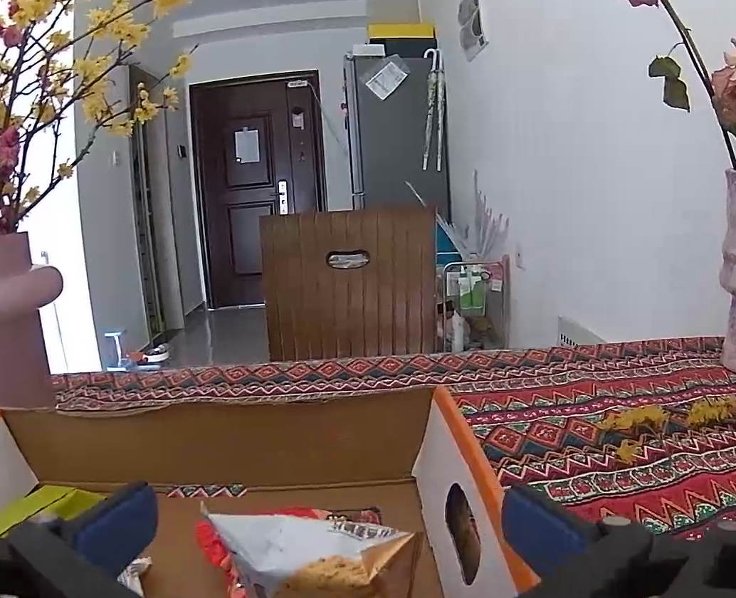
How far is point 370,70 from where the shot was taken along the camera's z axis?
9.437ft

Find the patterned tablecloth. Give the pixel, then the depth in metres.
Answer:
(687, 490), 0.299 metres

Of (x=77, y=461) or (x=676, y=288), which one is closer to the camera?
(x=77, y=461)

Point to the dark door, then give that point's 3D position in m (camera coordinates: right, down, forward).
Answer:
(253, 191), at (-1.022, -0.989, 4.657)

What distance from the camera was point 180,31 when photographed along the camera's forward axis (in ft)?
12.903

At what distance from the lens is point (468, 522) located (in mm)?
232

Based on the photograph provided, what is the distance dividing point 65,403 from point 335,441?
1.174 ft

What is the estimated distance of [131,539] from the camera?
0.330 ft

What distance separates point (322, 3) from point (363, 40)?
0.488 meters

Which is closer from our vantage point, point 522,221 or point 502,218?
point 522,221

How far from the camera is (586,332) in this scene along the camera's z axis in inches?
52.48

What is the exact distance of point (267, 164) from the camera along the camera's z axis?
4.626 m

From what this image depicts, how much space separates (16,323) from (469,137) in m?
2.362

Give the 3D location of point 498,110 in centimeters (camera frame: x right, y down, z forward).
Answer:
(52.2, -75.6, 197.7)

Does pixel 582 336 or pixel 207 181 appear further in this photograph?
pixel 207 181

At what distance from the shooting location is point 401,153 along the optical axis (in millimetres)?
2983

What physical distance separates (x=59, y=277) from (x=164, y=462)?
255 mm

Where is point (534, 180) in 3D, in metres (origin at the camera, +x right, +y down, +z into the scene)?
(0.555, -0.404, 1.687)

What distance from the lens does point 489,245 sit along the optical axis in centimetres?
225.4
